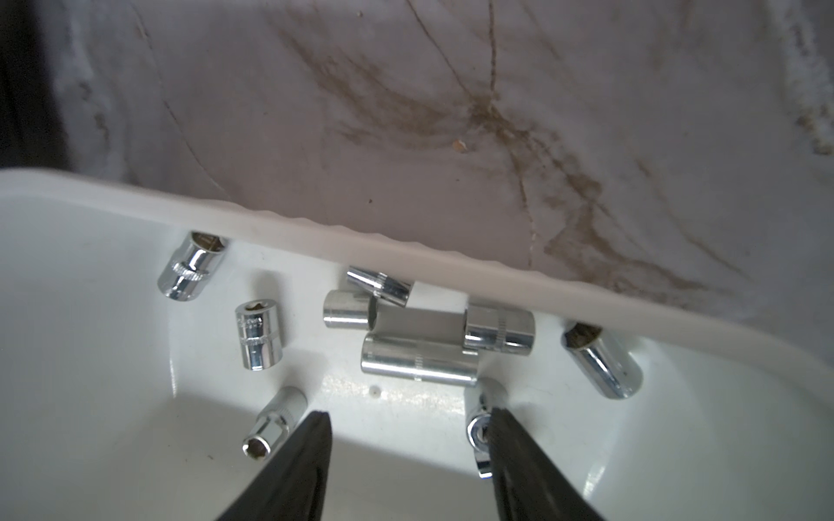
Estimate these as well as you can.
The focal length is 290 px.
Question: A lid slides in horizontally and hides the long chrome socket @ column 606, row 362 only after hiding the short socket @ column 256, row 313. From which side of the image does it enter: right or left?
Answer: left

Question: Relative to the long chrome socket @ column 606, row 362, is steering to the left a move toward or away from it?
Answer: away from

